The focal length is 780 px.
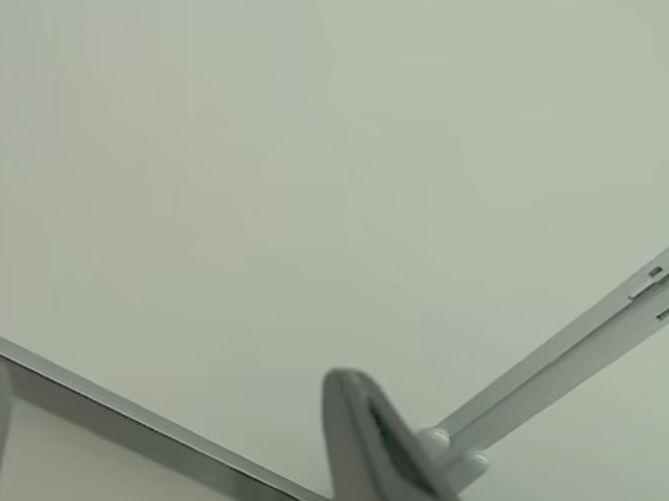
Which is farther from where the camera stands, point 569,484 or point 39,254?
point 569,484

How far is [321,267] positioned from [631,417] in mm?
430

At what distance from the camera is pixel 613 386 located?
3.077 ft

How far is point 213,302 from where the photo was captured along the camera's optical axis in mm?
782

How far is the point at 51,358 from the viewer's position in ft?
2.56

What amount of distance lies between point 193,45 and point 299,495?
1.819ft

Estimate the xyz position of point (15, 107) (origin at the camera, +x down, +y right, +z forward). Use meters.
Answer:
(-0.124, -0.263, 0.645)

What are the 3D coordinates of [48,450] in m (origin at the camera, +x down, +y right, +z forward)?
(0.217, -0.310, 0.809)

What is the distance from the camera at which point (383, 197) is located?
0.76 meters

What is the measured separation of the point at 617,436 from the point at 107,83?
706 mm

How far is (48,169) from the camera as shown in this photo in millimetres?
678

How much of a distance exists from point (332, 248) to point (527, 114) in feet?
0.64

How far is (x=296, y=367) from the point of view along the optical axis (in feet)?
2.77

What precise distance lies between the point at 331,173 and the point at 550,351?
331mm

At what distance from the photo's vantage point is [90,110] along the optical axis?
66.1 centimetres

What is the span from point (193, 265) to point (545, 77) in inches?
13.22

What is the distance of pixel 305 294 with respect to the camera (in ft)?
2.62

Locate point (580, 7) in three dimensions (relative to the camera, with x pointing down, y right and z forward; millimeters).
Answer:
(-184, 185, 708)

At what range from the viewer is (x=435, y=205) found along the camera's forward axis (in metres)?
0.78
